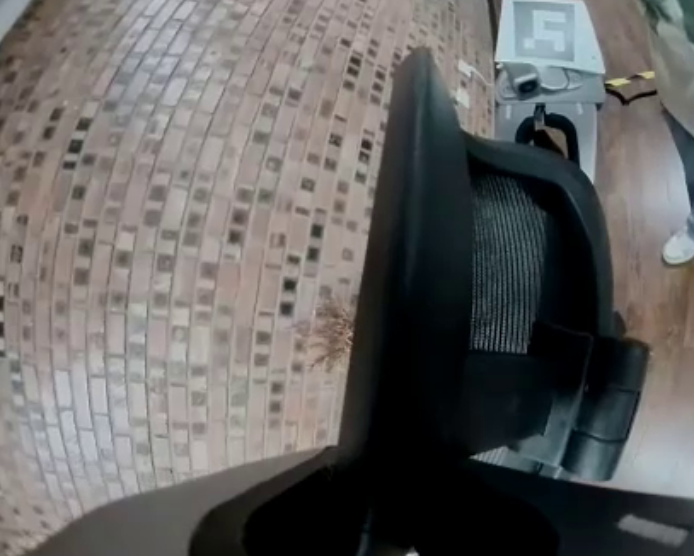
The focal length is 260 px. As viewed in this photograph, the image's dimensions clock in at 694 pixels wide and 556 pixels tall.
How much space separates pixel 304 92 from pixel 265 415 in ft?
3.631

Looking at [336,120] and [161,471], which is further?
[336,120]

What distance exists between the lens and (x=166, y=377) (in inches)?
24.95

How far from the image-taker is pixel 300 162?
0.834m

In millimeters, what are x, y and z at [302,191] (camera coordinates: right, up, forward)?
(-144, 281, 836)

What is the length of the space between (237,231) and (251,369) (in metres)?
0.419

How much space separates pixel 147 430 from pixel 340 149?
1.107 m

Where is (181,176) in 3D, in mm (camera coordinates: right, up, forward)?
(-471, 302, 675)

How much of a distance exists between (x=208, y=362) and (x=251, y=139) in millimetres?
688

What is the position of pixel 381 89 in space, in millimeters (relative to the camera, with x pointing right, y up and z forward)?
(124, 790, 975)

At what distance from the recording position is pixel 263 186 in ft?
2.560

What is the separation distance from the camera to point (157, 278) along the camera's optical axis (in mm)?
644

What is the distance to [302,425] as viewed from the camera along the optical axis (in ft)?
2.653

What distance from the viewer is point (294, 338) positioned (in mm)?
814

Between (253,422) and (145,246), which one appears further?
(253,422)

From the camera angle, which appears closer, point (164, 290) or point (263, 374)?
point (164, 290)

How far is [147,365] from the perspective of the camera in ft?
2.012

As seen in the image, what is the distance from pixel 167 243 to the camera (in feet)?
2.162

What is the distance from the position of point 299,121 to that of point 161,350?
0.828 meters

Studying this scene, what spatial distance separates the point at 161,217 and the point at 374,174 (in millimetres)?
716

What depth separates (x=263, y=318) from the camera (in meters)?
0.773
